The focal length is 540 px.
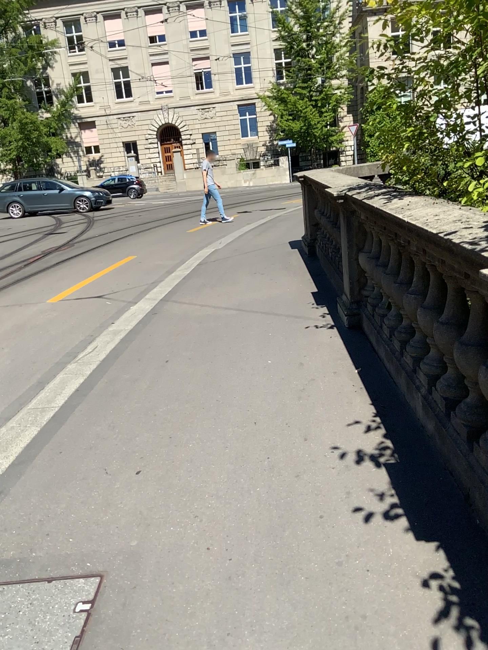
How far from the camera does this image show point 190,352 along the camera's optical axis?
13.8ft

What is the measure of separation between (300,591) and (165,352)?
2.70 m

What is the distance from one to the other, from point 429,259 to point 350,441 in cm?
97

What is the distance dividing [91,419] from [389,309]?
2020mm

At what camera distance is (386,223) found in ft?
10.5

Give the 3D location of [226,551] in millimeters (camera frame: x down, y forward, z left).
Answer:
(863, 2045, 71)

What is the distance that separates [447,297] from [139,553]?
163 centimetres

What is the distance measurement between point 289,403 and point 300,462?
0.64 m

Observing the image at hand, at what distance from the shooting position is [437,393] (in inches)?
97.2

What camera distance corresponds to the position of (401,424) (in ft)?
9.10

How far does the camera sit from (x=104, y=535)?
2219 millimetres

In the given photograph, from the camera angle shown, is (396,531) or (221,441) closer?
(396,531)

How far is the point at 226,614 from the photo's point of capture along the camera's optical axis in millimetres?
1757

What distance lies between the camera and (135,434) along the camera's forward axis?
3029 millimetres

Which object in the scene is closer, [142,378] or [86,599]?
[86,599]

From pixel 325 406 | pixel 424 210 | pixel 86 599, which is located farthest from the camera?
pixel 325 406

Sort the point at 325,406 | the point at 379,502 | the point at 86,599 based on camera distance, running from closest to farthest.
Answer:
the point at 86,599, the point at 379,502, the point at 325,406

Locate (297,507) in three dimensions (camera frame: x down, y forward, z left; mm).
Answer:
(762, 2229, -216)

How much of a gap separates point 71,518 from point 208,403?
1131mm

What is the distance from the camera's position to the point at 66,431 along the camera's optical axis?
314 cm

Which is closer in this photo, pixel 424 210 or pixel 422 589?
pixel 422 589

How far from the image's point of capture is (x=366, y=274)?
4070mm

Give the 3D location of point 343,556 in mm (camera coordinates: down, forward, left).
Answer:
(834, 1935, -351)
